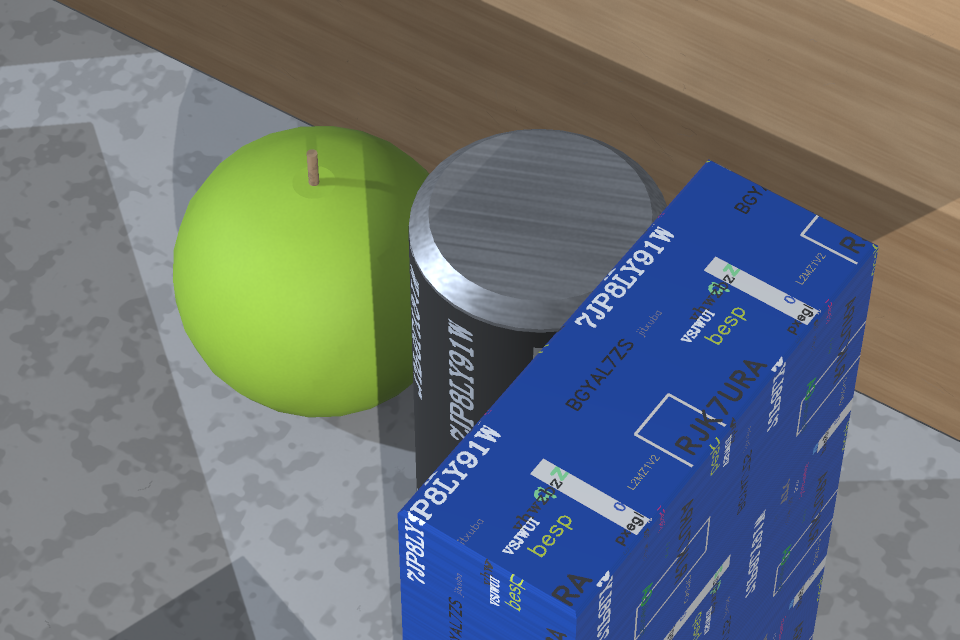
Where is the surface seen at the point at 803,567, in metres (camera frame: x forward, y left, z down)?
(0.575, -0.065, 0.050)

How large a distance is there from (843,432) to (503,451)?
0.096m

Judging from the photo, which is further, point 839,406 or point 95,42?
point 95,42

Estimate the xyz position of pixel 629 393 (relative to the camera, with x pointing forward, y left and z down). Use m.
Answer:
(0.489, -0.025, 0.013)

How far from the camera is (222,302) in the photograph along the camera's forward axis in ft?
2.201

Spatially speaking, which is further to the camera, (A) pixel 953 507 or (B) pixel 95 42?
(B) pixel 95 42

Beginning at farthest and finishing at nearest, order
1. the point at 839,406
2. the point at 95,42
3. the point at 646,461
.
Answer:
the point at 95,42 > the point at 839,406 > the point at 646,461

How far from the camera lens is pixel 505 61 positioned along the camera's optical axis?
130.8cm

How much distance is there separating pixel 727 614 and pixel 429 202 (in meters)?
0.104

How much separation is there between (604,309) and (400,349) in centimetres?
18.0

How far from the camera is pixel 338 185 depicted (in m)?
0.672

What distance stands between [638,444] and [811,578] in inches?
4.56

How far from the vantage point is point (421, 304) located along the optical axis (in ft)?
1.906

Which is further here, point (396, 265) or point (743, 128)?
point (743, 128)

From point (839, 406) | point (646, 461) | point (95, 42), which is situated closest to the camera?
point (646, 461)

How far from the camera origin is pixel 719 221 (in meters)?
0.512

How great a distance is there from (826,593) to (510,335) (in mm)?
150

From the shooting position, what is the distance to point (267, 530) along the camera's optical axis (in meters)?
0.690

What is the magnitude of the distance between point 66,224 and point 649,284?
0.929 feet

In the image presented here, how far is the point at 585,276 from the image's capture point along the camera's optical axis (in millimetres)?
566

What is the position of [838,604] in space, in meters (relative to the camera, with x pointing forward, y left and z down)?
(0.677, -0.085, 0.067)

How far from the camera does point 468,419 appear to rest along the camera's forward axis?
0.593 meters

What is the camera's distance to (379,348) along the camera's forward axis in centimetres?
67.2
